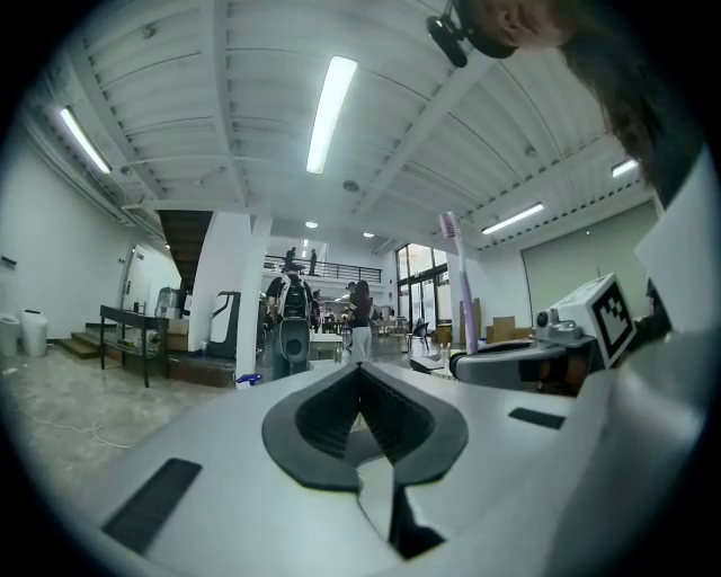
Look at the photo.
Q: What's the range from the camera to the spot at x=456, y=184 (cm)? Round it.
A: I'd say 200 cm.
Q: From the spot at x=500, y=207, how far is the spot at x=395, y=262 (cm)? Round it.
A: They're about 408 cm apart.
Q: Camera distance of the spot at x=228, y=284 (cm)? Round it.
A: The depth is 238 cm.
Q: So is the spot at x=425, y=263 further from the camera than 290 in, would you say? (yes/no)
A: no
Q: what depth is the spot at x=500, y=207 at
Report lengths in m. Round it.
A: The camera is 2.31 m from the spot at x=500, y=207.
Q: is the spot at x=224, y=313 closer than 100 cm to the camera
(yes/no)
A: no
